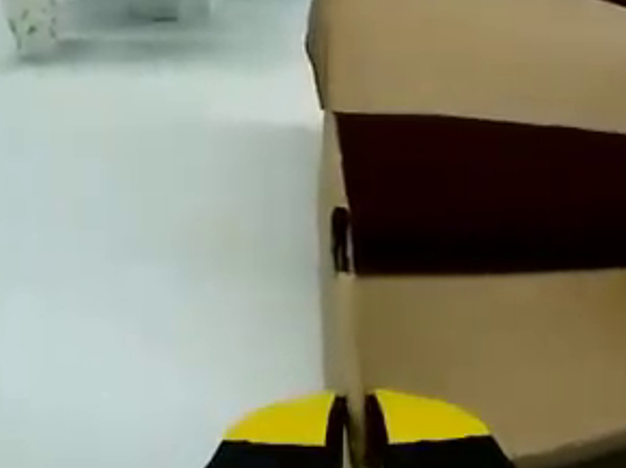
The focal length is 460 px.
Query: Depth to the small white cup seen at (33, 18), please.
Result: approx. 389 mm
Query: depth of the hinged lid seen at (516, 57)
Result: approx. 216 mm
Query: Straight-line distance, the white table seen at (20, 305) to the hinged lid seen at (516, 57)?
Result: approx. 313 mm
Query: From where this photo was taken, how far away is point (385, 400)?
Result: approx. 103 mm
